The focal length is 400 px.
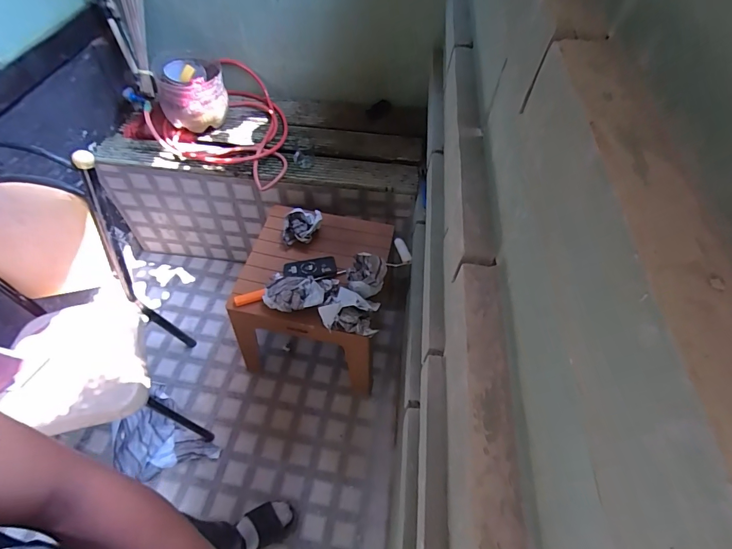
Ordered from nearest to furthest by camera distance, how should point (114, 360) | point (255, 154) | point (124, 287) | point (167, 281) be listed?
1. point (114, 360)
2. point (124, 287)
3. point (255, 154)
4. point (167, 281)

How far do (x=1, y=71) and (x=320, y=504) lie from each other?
5.058 ft

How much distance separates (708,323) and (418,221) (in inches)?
47.00

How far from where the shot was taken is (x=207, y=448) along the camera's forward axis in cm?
138.1

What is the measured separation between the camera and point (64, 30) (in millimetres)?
1253

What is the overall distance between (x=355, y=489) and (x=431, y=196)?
1009 millimetres

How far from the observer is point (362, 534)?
129.4 cm

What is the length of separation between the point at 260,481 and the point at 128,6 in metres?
1.687

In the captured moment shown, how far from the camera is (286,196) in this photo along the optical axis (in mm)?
1486

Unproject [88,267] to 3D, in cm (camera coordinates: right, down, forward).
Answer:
(-72.6, -2.0, 104.1)

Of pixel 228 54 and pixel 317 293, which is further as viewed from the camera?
pixel 228 54

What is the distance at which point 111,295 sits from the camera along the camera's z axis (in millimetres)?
1142

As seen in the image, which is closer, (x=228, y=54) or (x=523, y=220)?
(x=523, y=220)

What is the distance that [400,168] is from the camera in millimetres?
1501

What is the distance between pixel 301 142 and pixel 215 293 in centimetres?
74.4

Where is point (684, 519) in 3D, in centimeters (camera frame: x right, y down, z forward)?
(11.0, 8.5, 13.8)

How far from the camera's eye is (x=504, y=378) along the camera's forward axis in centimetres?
43.3

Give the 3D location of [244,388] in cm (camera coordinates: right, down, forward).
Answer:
(-46.4, 43.6, 152.5)

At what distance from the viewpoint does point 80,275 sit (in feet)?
3.425

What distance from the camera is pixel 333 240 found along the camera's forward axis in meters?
1.353

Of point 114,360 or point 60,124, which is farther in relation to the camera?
point 60,124

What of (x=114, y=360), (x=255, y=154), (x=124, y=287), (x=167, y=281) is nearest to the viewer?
(x=114, y=360)

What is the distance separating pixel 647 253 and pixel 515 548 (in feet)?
0.979
